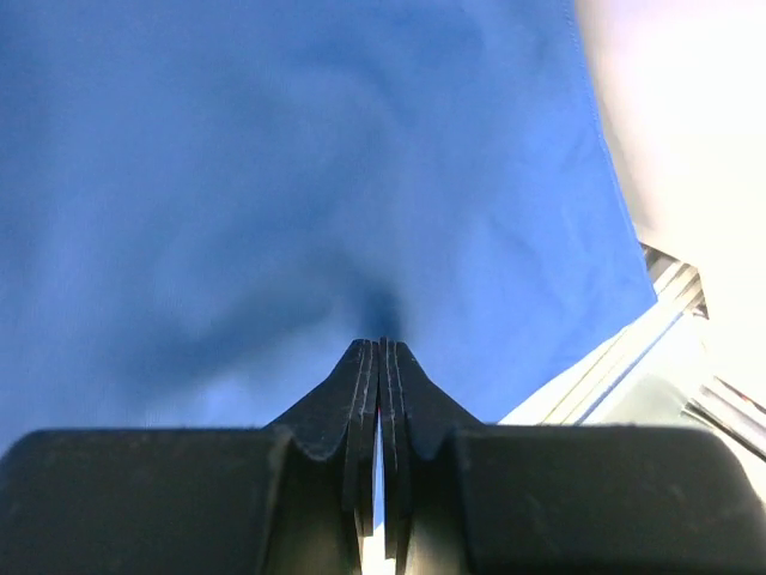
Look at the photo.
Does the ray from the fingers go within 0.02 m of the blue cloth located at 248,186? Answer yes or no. no
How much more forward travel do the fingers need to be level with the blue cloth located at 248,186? 0.030 m
